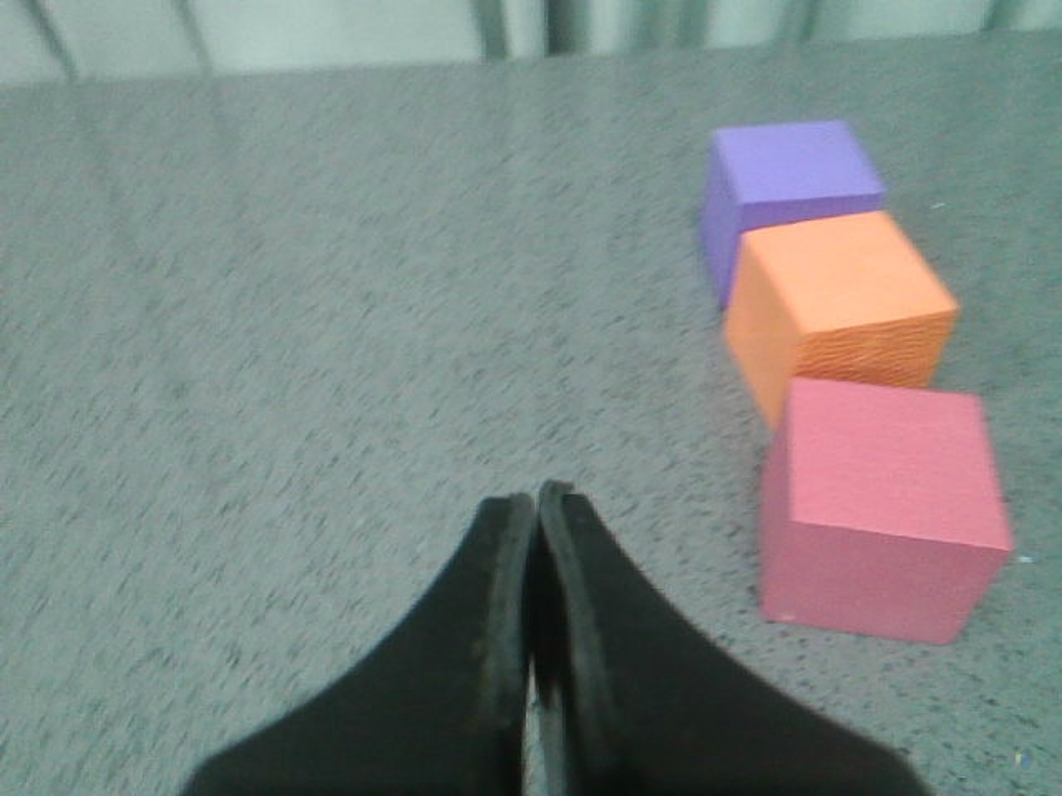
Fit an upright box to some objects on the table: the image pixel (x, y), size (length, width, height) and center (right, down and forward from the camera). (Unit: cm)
- pink cube: [883, 514]; [6.2, 5.9, 6.0]; [11.0, 3.9, 27.3] cm

